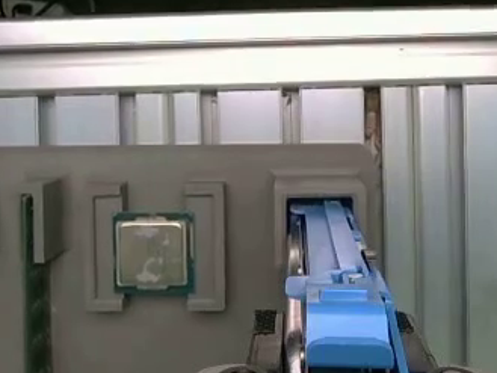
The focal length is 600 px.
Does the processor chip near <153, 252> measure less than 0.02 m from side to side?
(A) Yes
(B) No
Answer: B
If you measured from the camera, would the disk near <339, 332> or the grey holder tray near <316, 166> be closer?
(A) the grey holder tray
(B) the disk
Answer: B
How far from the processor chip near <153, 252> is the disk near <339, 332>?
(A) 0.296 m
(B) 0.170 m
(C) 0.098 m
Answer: B
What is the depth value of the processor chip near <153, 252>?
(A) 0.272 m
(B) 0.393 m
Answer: A
